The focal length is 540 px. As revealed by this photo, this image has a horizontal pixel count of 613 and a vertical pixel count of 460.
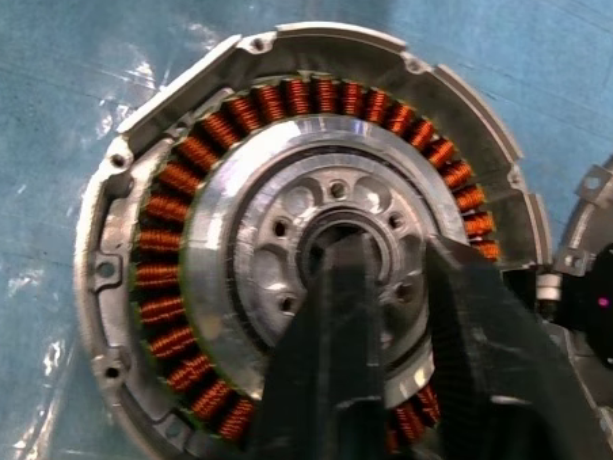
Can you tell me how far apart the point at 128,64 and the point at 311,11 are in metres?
0.052

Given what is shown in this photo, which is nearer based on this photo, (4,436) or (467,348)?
(467,348)

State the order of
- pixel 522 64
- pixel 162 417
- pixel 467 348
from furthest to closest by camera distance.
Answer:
pixel 522 64, pixel 162 417, pixel 467 348

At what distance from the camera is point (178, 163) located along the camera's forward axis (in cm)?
10.0

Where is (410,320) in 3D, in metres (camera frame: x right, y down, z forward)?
(0.020, 0.018, 0.104)

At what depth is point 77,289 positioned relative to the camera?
9.1cm

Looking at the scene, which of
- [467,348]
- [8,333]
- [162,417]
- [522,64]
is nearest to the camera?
[467,348]

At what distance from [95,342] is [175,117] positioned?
4.2 centimetres

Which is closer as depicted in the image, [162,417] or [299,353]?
[299,353]

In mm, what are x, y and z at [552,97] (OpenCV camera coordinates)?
(82, -44, 172)

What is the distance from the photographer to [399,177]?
10.9 centimetres

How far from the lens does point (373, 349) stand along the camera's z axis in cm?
6.8

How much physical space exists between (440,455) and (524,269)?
42 mm

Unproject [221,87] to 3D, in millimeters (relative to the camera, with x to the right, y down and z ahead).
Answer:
(-17, -28, 104)

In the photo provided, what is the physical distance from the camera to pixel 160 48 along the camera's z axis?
133 millimetres

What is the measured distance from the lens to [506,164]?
11.4 centimetres

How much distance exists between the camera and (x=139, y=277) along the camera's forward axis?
96 mm

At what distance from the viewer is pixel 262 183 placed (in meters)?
0.101

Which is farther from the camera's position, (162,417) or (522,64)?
(522,64)

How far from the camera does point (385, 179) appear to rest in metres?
0.108

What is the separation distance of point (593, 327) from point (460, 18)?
106mm

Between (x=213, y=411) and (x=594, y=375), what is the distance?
71mm
